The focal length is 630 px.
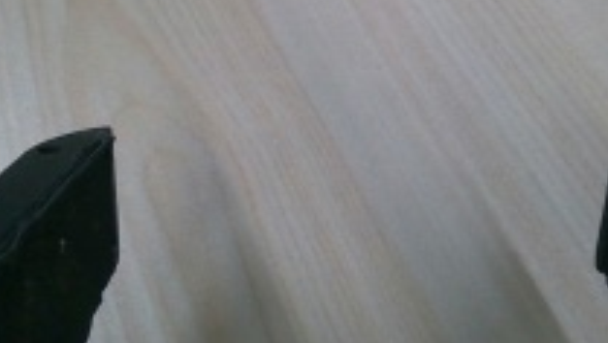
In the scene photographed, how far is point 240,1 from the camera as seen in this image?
146 mm

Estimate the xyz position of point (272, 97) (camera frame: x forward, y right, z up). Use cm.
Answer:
(13.7, -0.7, 1.6)

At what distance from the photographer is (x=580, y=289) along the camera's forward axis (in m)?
0.119

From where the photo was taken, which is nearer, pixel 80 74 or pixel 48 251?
pixel 48 251

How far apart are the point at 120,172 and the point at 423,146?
0.063 metres

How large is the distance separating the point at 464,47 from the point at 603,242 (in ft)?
0.208

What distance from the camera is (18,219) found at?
69mm

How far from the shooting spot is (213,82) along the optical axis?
0.139 meters

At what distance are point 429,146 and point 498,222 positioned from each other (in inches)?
0.80

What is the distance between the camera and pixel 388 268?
122mm

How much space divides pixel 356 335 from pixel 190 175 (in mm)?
46

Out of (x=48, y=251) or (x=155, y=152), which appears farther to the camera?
(x=155, y=152)

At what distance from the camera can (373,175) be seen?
129 millimetres

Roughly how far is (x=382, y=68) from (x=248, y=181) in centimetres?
3.9

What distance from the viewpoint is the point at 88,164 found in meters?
0.083

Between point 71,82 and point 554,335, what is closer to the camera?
point 554,335

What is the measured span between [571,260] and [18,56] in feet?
0.414

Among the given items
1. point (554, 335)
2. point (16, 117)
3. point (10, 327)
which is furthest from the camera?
point (16, 117)

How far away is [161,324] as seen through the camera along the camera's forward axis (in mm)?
120

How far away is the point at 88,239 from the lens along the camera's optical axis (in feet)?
0.277

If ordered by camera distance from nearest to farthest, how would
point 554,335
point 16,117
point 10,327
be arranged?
point 10,327
point 554,335
point 16,117

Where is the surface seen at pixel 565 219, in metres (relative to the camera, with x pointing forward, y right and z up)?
(0.124, 0.051, -0.009)

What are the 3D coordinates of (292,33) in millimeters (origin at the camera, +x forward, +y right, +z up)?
(143, -3, 32)
